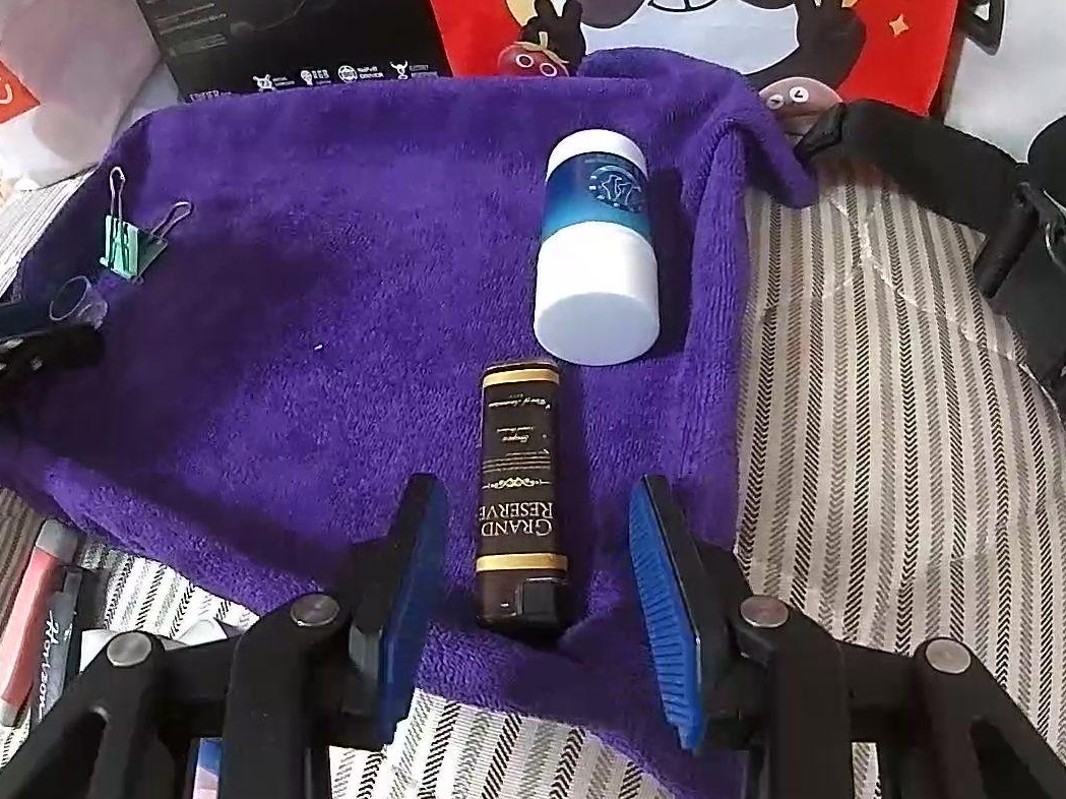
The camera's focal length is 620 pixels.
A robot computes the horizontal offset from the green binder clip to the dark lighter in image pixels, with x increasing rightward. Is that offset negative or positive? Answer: positive
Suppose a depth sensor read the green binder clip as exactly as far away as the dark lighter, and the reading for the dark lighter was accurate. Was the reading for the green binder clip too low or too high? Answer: too low
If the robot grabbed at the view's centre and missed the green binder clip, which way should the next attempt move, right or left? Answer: left
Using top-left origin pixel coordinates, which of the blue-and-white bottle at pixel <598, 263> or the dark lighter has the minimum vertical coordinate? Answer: the blue-and-white bottle
